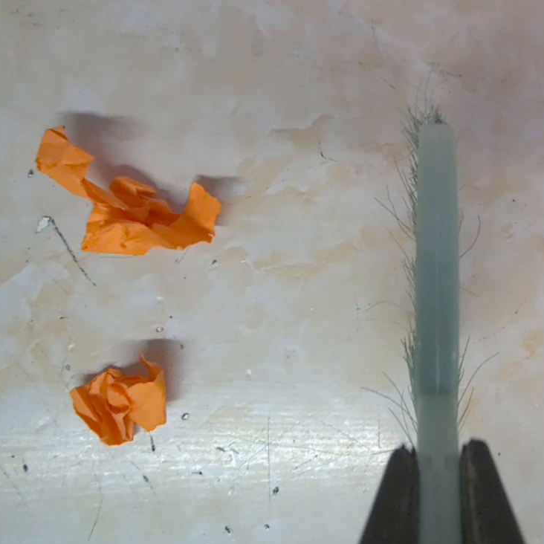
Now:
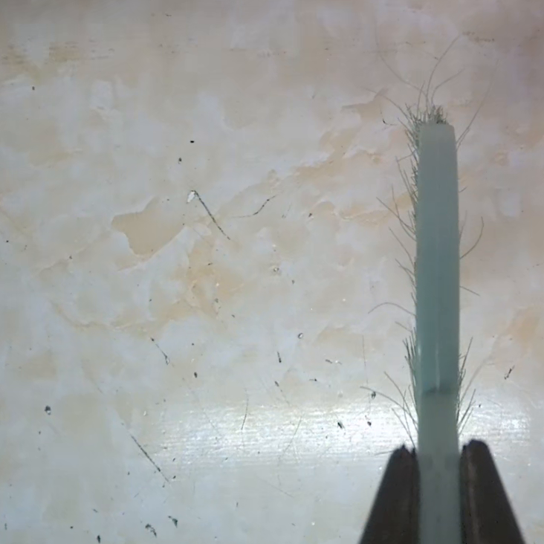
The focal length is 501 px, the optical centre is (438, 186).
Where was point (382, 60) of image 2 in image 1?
[326, 79]
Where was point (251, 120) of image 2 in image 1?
[143, 131]
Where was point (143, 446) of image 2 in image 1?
out of view
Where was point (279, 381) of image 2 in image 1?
[149, 475]
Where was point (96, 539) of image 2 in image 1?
out of view
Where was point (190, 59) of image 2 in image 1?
[61, 38]
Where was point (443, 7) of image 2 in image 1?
[406, 27]
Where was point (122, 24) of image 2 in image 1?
out of view
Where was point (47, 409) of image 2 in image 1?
out of view
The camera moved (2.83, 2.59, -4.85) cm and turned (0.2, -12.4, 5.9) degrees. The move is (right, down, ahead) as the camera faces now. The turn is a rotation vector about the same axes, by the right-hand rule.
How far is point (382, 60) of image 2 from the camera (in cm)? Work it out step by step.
In image 1: (326, 79)
Lens distortion: small, but non-square pixels can throw off triangulation
Depth: about 30.0 cm
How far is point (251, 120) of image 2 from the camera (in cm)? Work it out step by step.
In image 1: (143, 131)
Lens distortion: small
With the camera's turn undone = (143, 131) rotated by (-0.2, 12.4, -5.9) degrees = (271, 160)
Parallax in y = 160 - 120 = 40 px
Pixels from centre = 160 - 186 = -26 px
Depth = (focal length * move down - pixels from centre * move ahead) / parallax = (501 * 2.59 - (-26) * (-4.85)) / 40 = (1297.59 - 126.1) / 40 = 1171.49 / 40 = 29.3 cm
